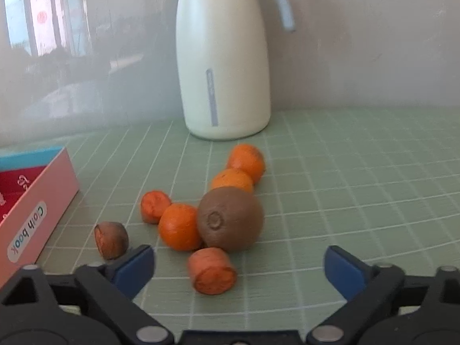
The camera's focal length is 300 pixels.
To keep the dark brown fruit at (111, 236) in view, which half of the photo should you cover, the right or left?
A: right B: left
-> A: right
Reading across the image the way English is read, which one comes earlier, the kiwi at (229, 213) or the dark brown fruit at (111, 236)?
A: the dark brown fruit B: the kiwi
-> A: the dark brown fruit
